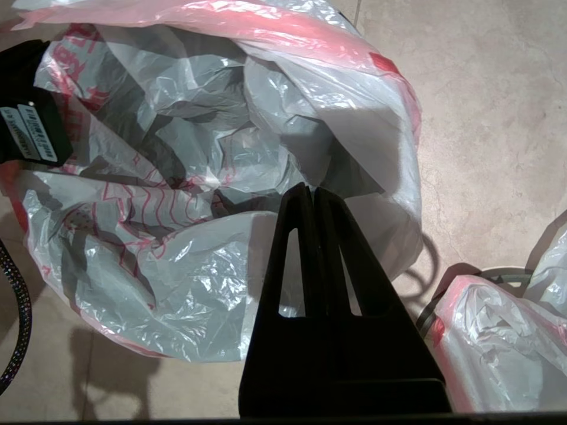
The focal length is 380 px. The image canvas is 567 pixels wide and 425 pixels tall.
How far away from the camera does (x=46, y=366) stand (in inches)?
23.95

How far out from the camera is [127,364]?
579mm

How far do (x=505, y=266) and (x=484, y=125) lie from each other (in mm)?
177

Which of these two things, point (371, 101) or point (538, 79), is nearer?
point (371, 101)

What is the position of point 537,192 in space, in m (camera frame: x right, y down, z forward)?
(0.306, -0.025, 0.452)

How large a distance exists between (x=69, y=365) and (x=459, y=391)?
1.866 feet

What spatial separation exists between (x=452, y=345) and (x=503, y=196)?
19.1 cm

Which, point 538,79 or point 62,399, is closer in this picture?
point 538,79

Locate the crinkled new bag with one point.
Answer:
(189, 176)

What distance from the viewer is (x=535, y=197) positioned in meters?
0.453

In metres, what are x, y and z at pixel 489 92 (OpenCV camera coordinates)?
(0.245, -0.143, 0.446)

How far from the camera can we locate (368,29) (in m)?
0.463

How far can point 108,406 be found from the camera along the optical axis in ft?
1.939

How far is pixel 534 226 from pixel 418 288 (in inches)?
6.22

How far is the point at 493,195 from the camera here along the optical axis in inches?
18.14

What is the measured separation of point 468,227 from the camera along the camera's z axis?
471mm

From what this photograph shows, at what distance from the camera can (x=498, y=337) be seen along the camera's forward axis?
17.05 inches

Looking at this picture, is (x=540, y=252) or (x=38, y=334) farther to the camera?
(x=38, y=334)
